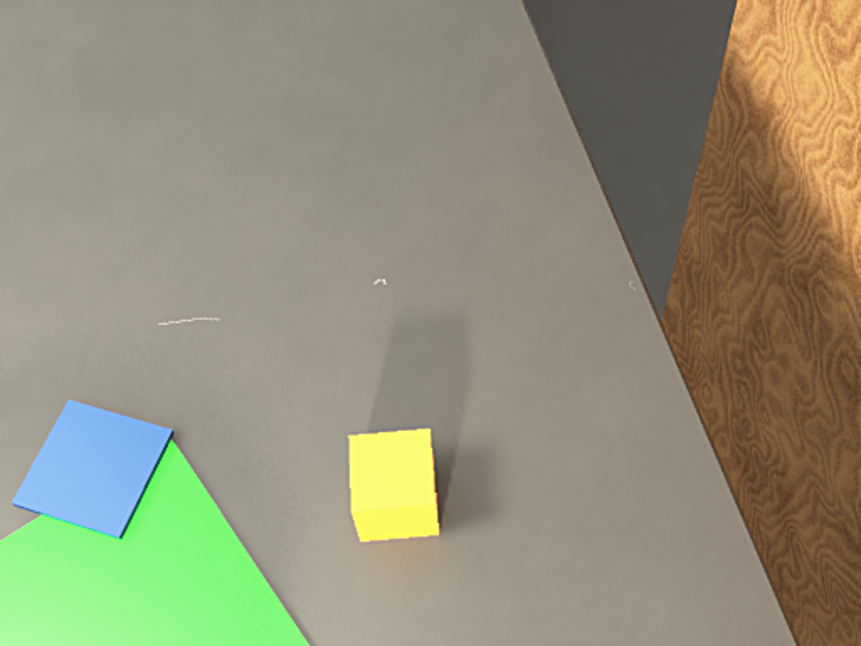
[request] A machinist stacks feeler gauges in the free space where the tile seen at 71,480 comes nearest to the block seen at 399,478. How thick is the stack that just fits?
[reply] 7.4 cm
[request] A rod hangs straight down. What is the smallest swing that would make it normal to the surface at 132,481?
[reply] 0°
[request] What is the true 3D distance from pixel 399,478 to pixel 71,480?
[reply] 13.0 cm
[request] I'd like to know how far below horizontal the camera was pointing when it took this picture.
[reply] 58°
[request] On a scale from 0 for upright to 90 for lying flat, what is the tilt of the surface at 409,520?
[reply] 0°
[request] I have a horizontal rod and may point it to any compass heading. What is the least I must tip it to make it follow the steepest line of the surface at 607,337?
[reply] 0°
